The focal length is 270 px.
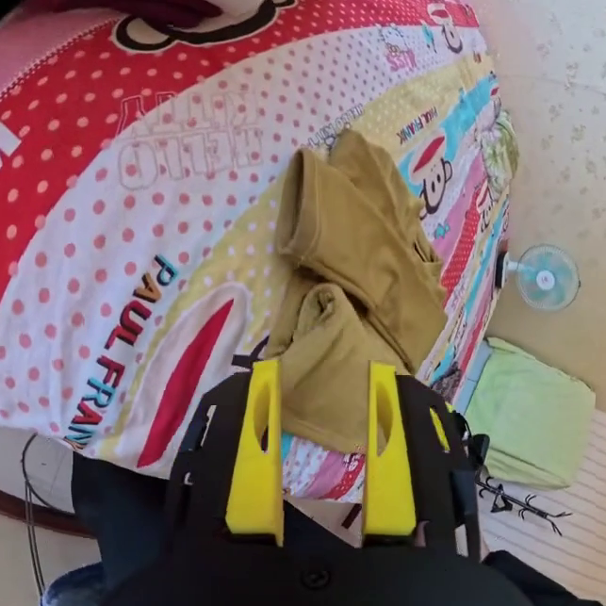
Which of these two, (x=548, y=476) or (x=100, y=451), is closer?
(x=100, y=451)

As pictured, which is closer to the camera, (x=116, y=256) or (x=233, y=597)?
(x=233, y=597)

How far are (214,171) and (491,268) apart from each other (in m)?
1.446

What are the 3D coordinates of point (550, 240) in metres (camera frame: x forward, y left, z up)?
(1.198, -1.473, 0.493)

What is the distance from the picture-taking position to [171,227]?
0.216 meters

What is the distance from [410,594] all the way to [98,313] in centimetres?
24.5

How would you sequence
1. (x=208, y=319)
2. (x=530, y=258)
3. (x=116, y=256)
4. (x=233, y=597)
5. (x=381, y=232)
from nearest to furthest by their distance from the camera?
(x=233, y=597) < (x=116, y=256) < (x=208, y=319) < (x=381, y=232) < (x=530, y=258)

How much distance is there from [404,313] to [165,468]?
0.441 meters

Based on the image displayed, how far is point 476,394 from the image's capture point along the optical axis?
191.2 centimetres

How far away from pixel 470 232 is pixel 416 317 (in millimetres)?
562

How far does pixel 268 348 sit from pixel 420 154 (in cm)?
48.9

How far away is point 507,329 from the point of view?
75.20 inches

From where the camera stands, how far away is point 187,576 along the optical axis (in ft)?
0.110

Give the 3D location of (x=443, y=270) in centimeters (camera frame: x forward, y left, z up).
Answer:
(67.3, -37.7, 10.3)

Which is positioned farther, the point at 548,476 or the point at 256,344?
the point at 548,476

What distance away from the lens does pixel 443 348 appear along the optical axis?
2.721 ft

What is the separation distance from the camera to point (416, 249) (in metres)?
0.538

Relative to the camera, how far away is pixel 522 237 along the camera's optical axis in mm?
1342

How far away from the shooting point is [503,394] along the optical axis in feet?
5.891

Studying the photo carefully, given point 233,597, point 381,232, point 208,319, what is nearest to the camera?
point 233,597

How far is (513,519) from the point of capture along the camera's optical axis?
4.361 feet

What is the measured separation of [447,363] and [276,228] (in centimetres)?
90.4

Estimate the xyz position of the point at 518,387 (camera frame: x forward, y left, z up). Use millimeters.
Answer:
(1755, -1878, -632)
